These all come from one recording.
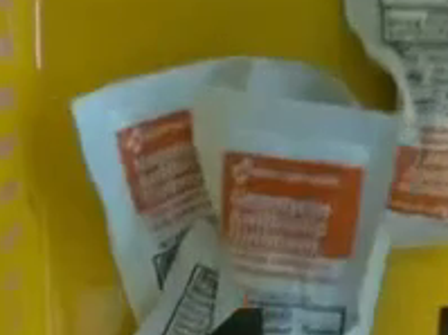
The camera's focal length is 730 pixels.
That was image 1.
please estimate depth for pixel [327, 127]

~10.4 centimetres

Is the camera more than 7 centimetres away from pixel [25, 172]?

yep

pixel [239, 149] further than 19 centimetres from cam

nope

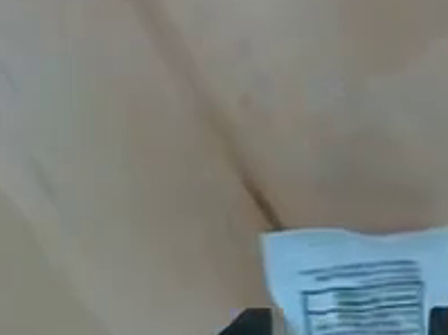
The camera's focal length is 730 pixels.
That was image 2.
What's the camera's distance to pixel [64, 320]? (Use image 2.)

~14.3 centimetres

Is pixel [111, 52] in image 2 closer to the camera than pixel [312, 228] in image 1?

nope

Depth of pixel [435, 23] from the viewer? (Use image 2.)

~12.0 centimetres

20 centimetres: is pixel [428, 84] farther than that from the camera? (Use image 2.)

nope

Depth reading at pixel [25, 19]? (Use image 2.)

~13.4 centimetres

